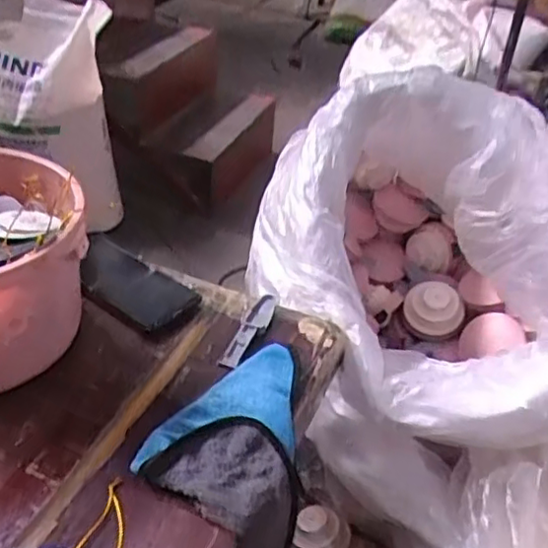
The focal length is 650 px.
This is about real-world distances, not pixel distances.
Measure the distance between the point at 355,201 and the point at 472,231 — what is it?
23.7cm

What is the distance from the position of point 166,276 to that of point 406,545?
37.1 cm

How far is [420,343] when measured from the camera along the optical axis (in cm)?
89.1

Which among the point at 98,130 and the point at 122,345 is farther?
the point at 98,130

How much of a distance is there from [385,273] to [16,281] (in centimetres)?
59.0

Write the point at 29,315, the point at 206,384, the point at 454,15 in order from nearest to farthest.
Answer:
the point at 29,315
the point at 206,384
the point at 454,15

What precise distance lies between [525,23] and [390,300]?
137.8cm

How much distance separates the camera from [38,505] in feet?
1.53

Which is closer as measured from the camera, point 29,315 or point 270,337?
point 29,315

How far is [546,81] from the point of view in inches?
91.88

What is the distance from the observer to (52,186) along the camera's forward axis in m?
0.60

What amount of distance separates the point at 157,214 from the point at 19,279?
1.61 metres

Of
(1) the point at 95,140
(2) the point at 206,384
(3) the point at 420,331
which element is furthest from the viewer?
(1) the point at 95,140

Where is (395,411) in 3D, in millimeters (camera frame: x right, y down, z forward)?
(120, 135, 632)

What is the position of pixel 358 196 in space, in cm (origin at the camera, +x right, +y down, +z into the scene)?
(12.5, -11.5, 96.5)

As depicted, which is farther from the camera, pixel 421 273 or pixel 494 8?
pixel 494 8

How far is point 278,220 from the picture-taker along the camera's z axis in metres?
0.77

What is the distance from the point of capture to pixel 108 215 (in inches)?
79.21

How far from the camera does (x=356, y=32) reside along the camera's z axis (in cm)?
272.0

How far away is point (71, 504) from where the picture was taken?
0.47 metres

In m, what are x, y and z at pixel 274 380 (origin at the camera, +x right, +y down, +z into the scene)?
(0.000, 0.094, 0.563)

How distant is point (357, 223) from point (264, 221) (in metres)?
0.19

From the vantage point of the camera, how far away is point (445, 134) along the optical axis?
0.84 metres
